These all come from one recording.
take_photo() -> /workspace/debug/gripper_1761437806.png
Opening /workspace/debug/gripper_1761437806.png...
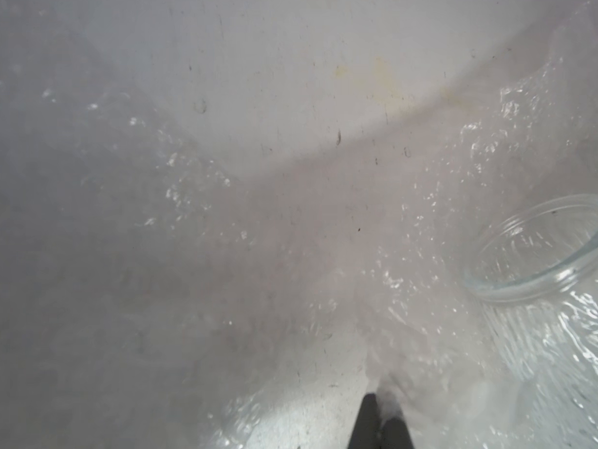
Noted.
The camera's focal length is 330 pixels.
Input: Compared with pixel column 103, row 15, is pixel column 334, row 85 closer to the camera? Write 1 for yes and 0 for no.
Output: 0
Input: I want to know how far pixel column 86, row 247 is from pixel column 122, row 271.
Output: 1.3 centimetres
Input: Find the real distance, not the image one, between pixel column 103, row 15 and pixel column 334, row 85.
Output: 8.6 centimetres
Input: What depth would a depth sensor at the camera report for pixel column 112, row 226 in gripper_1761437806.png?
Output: 11.7 centimetres
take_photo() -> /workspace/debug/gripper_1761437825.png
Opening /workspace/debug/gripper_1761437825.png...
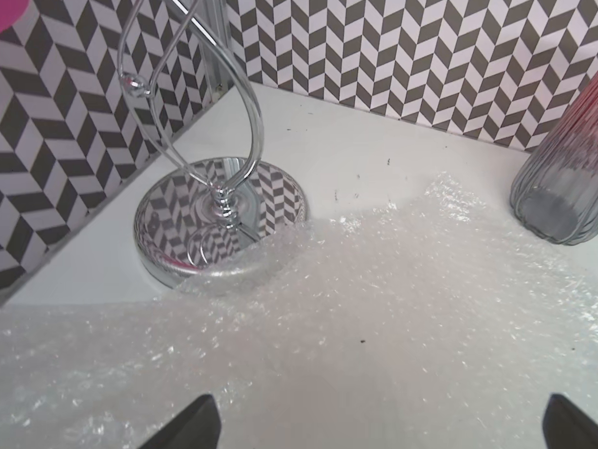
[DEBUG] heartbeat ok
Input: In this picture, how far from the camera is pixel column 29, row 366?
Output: 24.0 centimetres
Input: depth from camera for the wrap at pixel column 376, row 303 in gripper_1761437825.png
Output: 26.9 centimetres
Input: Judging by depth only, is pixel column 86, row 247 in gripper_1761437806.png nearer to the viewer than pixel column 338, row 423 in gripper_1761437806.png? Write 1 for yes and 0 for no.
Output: 1
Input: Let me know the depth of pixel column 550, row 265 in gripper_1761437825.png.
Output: 29.9 centimetres
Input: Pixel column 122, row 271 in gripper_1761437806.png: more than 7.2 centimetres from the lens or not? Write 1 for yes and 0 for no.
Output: 1
